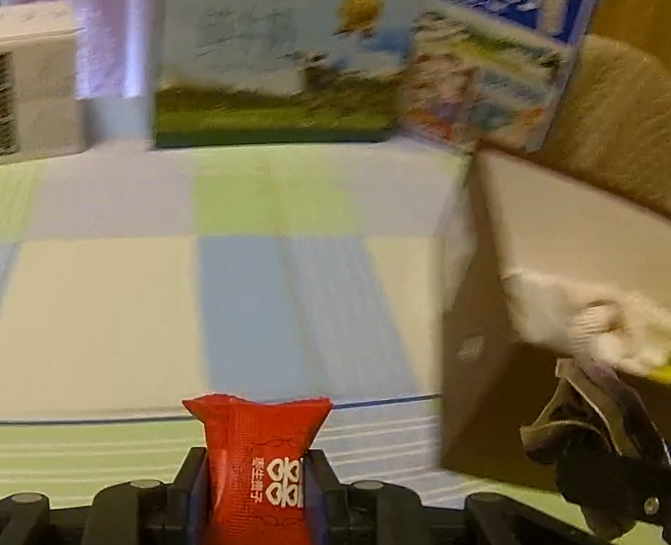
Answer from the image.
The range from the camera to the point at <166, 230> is 437 mm.
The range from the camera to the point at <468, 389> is 303 mm.
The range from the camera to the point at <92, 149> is 506 mm.
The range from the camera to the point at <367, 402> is 352 mm.
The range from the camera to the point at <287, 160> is 568 mm.
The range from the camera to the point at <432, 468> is 323 mm.
